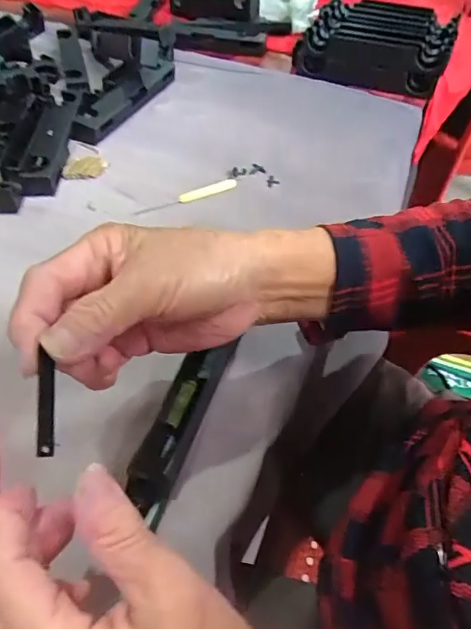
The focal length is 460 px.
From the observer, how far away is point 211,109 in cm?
59.9

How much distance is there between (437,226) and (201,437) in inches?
8.29

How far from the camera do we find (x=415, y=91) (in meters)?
0.638

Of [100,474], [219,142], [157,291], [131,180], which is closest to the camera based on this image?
[100,474]

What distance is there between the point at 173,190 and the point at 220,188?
53 millimetres

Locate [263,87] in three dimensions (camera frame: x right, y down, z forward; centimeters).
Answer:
(4.0, -32.0, 64.6)

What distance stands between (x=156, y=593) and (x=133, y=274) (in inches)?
4.89

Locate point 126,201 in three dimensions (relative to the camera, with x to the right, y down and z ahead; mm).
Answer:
(-112, -117, 473)

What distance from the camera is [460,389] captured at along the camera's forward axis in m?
0.827

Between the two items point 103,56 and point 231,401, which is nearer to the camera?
point 231,401

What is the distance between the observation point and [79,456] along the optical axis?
0.305m

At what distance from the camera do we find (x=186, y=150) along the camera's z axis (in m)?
0.530

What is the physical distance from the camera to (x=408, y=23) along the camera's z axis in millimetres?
655

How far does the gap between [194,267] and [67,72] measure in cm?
56.7

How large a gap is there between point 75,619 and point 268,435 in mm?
194

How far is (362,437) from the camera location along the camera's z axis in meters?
0.448

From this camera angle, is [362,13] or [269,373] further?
[362,13]

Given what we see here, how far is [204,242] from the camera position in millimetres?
221

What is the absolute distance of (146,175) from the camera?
496 mm

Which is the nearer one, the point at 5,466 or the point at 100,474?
the point at 100,474

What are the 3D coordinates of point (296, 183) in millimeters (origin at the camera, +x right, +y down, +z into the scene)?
(68, -145, 510)

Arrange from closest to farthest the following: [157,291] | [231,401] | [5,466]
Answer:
[157,291] → [5,466] → [231,401]

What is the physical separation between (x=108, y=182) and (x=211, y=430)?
0.983 feet
